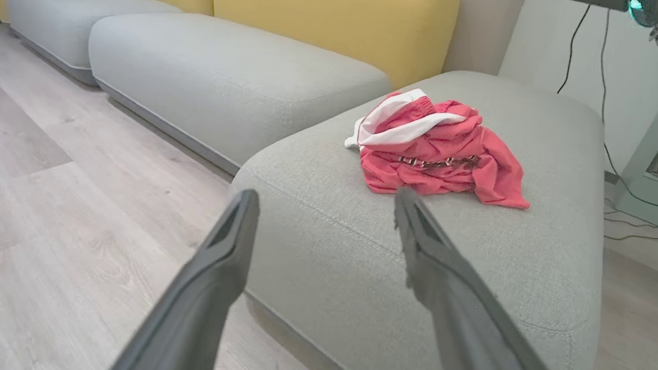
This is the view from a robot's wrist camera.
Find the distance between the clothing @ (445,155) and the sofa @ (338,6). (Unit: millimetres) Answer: Roughly 1034 millimetres in a straight line.
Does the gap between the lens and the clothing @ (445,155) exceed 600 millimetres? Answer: no
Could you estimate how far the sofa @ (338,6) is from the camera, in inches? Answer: The depth is 50.1 inches.
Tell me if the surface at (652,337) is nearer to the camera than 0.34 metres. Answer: no
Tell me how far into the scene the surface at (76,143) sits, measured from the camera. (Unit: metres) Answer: I'd estimate 1.187 metres.
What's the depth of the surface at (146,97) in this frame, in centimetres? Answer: Depth: 120.7 centimetres.
